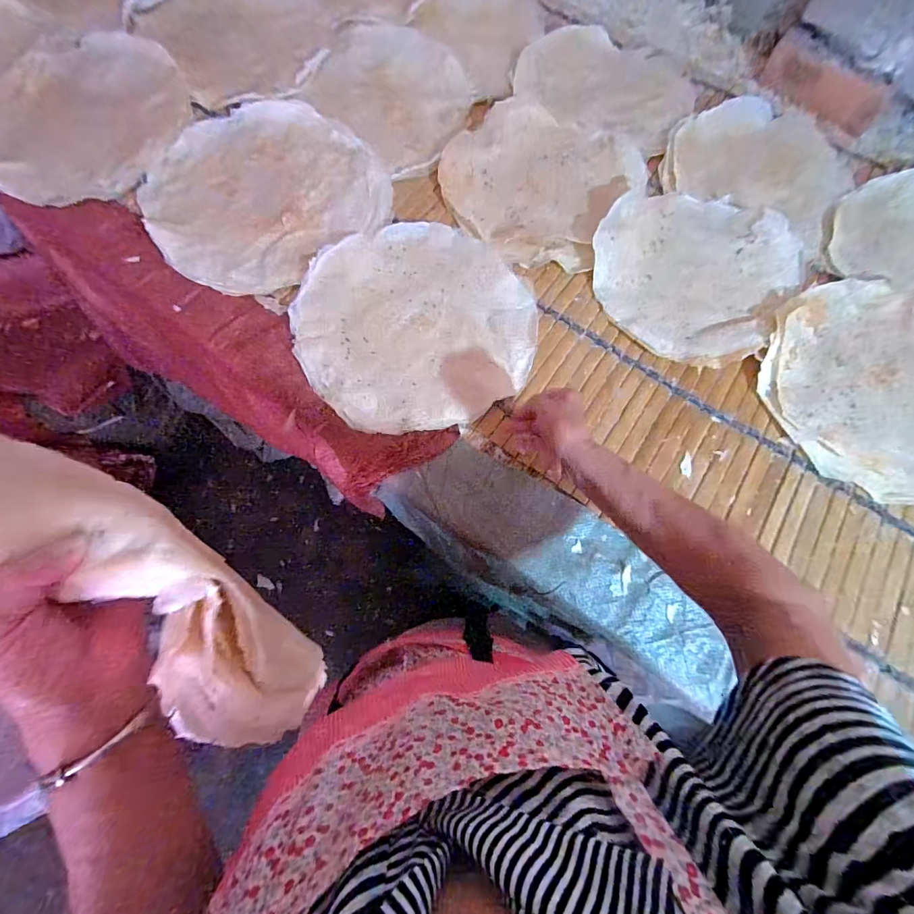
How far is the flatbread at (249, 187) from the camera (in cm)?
64.3
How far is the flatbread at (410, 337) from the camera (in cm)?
57.6
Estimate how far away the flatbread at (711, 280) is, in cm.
62.0
